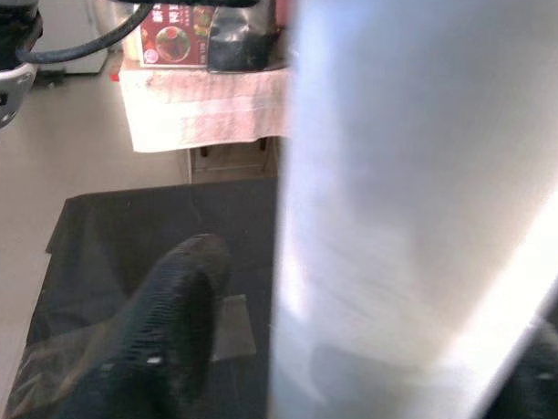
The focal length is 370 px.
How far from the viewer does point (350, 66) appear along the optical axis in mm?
46

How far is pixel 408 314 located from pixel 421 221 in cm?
1.5

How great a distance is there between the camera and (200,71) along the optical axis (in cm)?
74.9

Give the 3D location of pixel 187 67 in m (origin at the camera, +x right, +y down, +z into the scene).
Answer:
(-0.185, -0.287, 0.741)

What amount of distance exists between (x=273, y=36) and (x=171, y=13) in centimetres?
20.3

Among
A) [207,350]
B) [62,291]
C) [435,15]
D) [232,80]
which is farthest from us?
[232,80]

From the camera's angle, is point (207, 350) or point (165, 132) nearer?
point (207, 350)

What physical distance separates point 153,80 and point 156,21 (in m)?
0.110

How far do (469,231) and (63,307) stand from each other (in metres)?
0.333

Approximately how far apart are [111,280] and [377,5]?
1.126ft

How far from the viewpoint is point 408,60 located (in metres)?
0.044

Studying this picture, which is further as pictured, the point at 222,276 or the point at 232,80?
the point at 232,80

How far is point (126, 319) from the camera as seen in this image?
0.216 feet

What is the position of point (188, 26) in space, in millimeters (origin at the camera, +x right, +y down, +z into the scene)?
(-175, -352, 704)

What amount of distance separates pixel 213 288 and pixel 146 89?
75.9 cm

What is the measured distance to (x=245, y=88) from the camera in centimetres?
78.3

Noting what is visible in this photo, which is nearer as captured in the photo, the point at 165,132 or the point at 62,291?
the point at 62,291

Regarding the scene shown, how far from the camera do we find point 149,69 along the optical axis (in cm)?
73.1

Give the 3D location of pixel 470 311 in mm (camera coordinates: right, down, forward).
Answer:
(28, 15, 54)

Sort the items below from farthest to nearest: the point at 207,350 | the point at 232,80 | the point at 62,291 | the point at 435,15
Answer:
the point at 232,80, the point at 62,291, the point at 207,350, the point at 435,15

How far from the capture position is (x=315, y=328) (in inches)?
2.39

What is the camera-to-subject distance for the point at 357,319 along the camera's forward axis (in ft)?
0.187

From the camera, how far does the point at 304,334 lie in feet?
0.204
